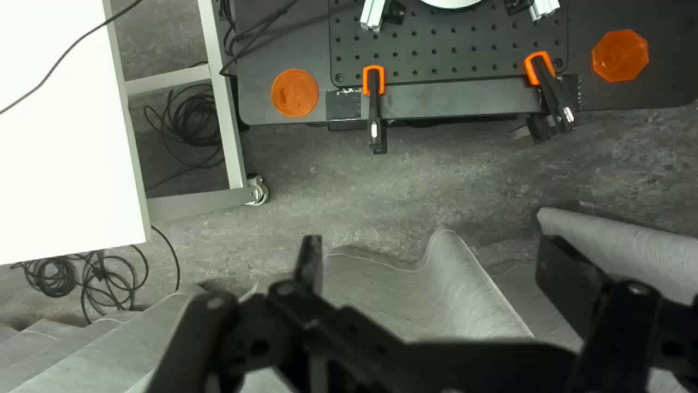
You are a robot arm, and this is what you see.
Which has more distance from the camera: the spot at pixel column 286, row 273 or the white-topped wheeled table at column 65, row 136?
the spot at pixel column 286, row 273
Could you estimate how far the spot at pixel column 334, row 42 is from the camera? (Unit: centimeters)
56.5 cm
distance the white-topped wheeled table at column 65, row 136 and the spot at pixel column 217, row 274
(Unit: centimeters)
109.0 cm
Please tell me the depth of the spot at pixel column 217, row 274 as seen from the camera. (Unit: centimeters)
166.3 cm
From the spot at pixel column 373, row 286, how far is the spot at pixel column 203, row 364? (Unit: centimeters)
101.3 cm
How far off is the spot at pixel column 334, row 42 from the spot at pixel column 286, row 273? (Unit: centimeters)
120.6 cm
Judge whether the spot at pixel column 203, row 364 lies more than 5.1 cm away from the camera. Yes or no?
yes
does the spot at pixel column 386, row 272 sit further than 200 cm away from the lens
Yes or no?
no
